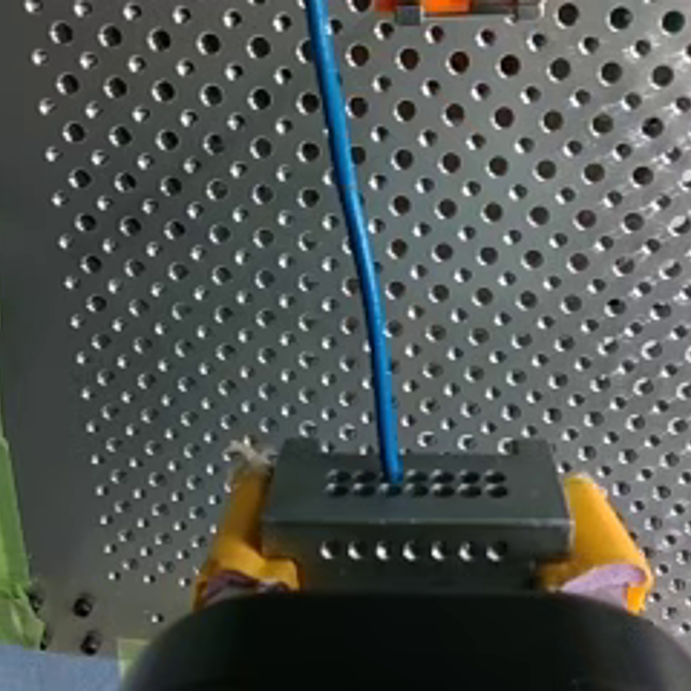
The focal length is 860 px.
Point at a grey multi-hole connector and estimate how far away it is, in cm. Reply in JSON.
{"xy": [456, 528], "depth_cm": 12.5}
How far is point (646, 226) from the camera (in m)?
0.373
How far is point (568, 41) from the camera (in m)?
0.339
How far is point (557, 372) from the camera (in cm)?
41.3
